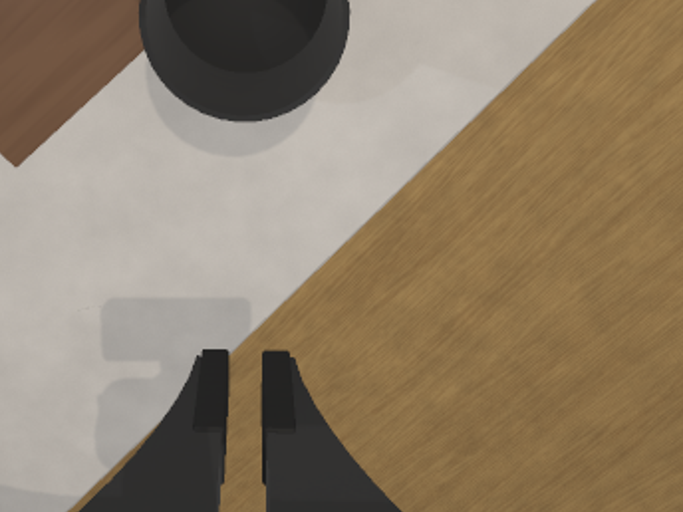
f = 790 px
quick check: the point at x=20, y=268 or the mug at x=253, y=4 closer to cam? Use a full sentence.
In the comparison between the point at x=20, y=268 and the mug at x=253, y=4, the closer to the camera is the mug at x=253, y=4.
quick check: the point at x=231, y=491 or the point at x=34, y=88 closer to cam? Use a full sentence.
In the comparison between the point at x=231, y=491 and the point at x=34, y=88, the closer to the camera is the point at x=34, y=88.
quick check: the point at x=489, y=413 or the point at x=72, y=133 closer to cam? Use a full sentence.
In the comparison between the point at x=489, y=413 and the point at x=72, y=133, the closer to the camera is the point at x=72, y=133.
quick check: the point at x=400, y=479 or the point at x=429, y=122 closer to cam? Use a full sentence.
In the comparison between the point at x=400, y=479 and the point at x=429, y=122, the closer to the camera is the point at x=429, y=122.
Find the real distance, not the image one, between the mug at x=253, y=4 and the point at x=231, y=491. Use a full sentence.
Measured point to point, the mug at x=253, y=4 and the point at x=231, y=491 are 1.456 m apart.
